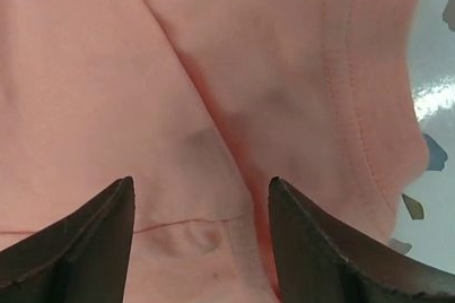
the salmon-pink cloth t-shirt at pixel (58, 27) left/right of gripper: Left.
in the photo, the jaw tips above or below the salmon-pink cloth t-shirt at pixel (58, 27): Below.
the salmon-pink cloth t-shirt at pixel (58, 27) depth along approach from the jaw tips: 0.06 meters.
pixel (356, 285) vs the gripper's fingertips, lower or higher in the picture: Lower.
